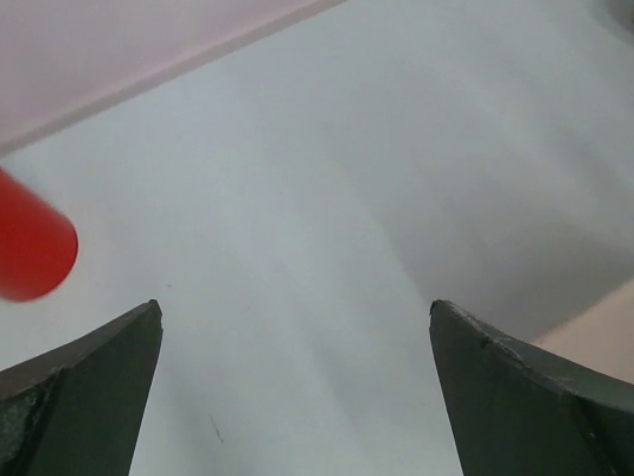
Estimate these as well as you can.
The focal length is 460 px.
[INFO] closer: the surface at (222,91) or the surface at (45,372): The surface at (45,372).
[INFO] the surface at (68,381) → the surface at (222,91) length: 49.8 cm.
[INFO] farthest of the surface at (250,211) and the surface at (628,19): The surface at (628,19).
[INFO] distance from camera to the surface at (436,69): 54.0 cm.
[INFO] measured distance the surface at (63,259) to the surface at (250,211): 19.3 cm.
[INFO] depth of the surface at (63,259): 45.1 cm.
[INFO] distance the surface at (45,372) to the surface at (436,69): 53.8 cm.
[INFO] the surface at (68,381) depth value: 8.7 cm.
